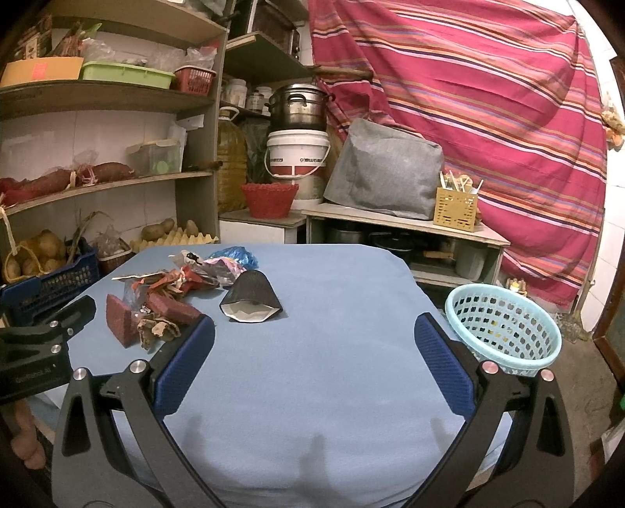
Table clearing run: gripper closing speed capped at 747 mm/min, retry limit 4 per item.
Q: Depth to the basket at (504, 332), please. Measure in cm. Return JSON.
A: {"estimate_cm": 38.0}
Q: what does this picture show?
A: A two-jawed gripper facing a blue-covered table with crumpled packaging on it, in a cluttered storage room with shelves and a striped pink hanging.
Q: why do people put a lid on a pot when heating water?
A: The lid traps heat so the water boils faster.
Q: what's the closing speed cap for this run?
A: 747 mm/min
Q: need distance the basket at (504, 332) to the spot at pixel (316, 234)
Measure in cm. Return JSON.
A: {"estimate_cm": 74.1}
Q: Which has the larger depth value, the spot at pixel (271, 48) or the spot at pixel (228, 126)? Return JSON.
A: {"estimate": "spot at pixel (228, 126)"}
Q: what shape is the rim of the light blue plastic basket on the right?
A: It's round.
Q: Could you work out the distance between the spot at pixel (283, 97) and the spot at pixel (228, 126)? Measure in cm. Return JSON.
A: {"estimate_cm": 28.0}
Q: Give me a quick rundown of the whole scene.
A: A gripper with blue pads is held over a table covered in a light blue cloth, with crumpled wrappers and plastic bags on it. Shelves on the left hold vegetables, baskets and containers, and a low bench at the back holds a grey cloth-covered object. A striped pink cloth hangs on the back wall and a light blue basket sits on the right.
